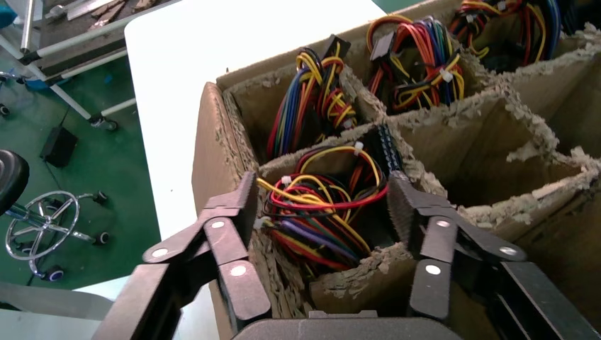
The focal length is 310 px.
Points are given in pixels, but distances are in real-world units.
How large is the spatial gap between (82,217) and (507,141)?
1.863 metres

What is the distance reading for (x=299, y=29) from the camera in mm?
715

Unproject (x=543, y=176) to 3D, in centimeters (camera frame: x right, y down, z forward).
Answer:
(16.3, 0.2, 20.7)

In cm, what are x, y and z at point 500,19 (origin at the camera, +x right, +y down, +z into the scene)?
(16.2, -12.6, 25.0)

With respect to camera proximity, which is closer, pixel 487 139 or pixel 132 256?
pixel 487 139

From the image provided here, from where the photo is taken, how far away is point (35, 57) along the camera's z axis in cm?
137.1

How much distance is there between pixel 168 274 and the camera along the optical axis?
0.297 ft

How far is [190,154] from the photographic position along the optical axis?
58.3cm

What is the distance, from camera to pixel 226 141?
0.200 meters

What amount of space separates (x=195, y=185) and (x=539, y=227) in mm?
281

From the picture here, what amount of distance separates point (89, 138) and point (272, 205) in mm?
2099

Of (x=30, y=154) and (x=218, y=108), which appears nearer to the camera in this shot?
(x=218, y=108)

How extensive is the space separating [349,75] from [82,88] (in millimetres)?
2415

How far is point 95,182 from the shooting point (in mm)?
1665

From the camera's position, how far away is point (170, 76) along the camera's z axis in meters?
0.709

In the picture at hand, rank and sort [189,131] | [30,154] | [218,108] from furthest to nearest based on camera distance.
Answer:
[30,154]
[189,131]
[218,108]

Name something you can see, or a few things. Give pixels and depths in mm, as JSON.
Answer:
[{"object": "power supply", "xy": [319, 219], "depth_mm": 180}]

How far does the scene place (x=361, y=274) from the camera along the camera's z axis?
0.160 metres
